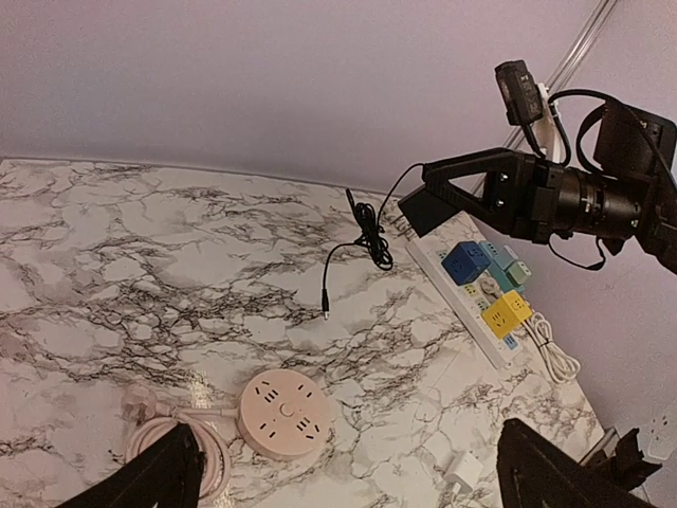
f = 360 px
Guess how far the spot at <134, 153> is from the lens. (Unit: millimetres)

Approx. 555 millimetres

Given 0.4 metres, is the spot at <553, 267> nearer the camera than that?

No

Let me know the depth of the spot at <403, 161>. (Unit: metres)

Approx. 0.809 metres

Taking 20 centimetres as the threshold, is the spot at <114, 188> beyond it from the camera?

Yes

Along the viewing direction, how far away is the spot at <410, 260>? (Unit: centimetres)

Approx. 69.2 centimetres

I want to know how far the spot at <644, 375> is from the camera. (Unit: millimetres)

Approx. 559 millimetres

